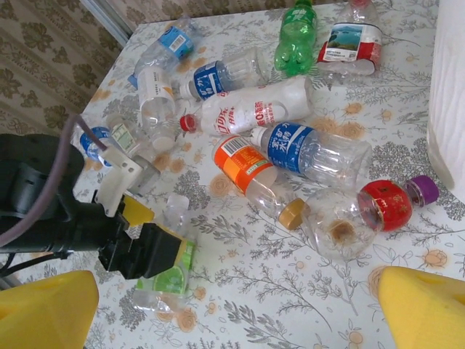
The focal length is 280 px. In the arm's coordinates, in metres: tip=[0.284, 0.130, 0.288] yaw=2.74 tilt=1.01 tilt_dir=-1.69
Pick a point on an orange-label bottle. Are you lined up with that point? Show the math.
Orange-label bottle: pixel (236, 156)
Going straight down, the gripper lands at: (339, 316)
Offset right in the picture ~ -0.090 m
Offset up in the picture ~ 0.197 m
Picture right, in the arm's axes = (cos(yaw), sin(yaw)) = (cos(2.74), sin(2.74)) = (-0.920, 0.391)
Picture up, in the arm's axes = (-sin(yaw), cos(yaw)) = (-0.391, -0.920)
Move = offset right * picture right + offset up * picture up = -0.090 * (-0.920, 0.391) + 0.197 * (-0.391, -0.920) = (0.006, -0.216) m
Goal = tip + move = (0.284, 0.130) + (0.006, -0.216) = (0.290, -0.086) m
Length of the move = sqrt(0.006**2 + (-0.216)**2) = 0.216 m
Lined up (within 0.02 m)? 0.216 >= 0.02, so no
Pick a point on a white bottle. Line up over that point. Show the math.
White bottle: pixel (235, 112)
Going straight down, the gripper lands at: (339, 316)
Offset right in the picture ~ -0.098 m
Offset up in the picture ~ 0.292 m
Picture right, in the arm's axes = (cos(yaw), sin(yaw)) = (cos(2.74), sin(2.74)) = (-0.920, 0.391)
Picture up, in the arm's axes = (-sin(yaw), cos(yaw)) = (-0.391, -0.920)
Move = offset right * picture right + offset up * picture up = -0.098 * (-0.920, 0.391) + 0.292 * (-0.391, -0.920) = (-0.024, -0.307) m
Goal = tip + move = (0.284, 0.130) + (-0.024, -0.307) = (0.260, -0.177) m
Length of the move = sqrt((-0.024)**2 + (-0.307)**2) = 0.308 m
Lined up to begin with (within 0.02 m)? 0.308 >= 0.02, so no
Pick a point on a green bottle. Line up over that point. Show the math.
Green bottle: pixel (298, 34)
Going straight down, the gripper lands at: (339, 316)
Offset right in the picture ~ 0.022 m (measured parallel to the ground, though from here the point appears left of the landing spot)
Offset up in the picture ~ 0.397 m
Picture right, in the arm's axes = (cos(yaw), sin(yaw)) = (cos(2.74), sin(2.74)) = (-0.920, 0.391)
Picture up, in the arm's axes = (-sin(yaw), cos(yaw)) = (-0.391, -0.920)
Move = offset right * picture right + offset up * picture up = 0.022 * (-0.920, 0.391) + 0.397 * (-0.391, -0.920) = (-0.175, -0.357) m
Goal = tip + move = (0.284, 0.130) + (-0.175, -0.357) = (0.109, -0.227) m
Length of the move = sqrt((-0.175)**2 + (-0.357)**2) = 0.398 m
Lined up to begin with (within 0.02 m)? 0.398 >= 0.02, so no
